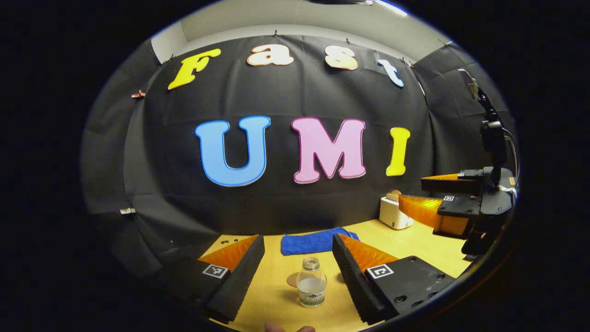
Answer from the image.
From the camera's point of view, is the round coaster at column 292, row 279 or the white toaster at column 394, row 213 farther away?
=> the white toaster
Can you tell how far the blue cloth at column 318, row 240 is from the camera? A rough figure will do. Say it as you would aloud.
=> five hundred ninety millimetres
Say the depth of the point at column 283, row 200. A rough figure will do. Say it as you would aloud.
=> five hundred ninety-six millimetres
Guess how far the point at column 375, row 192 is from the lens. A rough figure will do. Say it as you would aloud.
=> six hundred seventy-six millimetres
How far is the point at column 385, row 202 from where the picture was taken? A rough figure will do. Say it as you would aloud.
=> six hundred seventy-three millimetres
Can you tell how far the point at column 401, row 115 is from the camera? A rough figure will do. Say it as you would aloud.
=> six hundred thirty-seven millimetres
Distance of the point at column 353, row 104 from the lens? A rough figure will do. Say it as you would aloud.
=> five hundred ninety-four millimetres
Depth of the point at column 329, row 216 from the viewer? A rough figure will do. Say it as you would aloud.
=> six hundred fifty millimetres
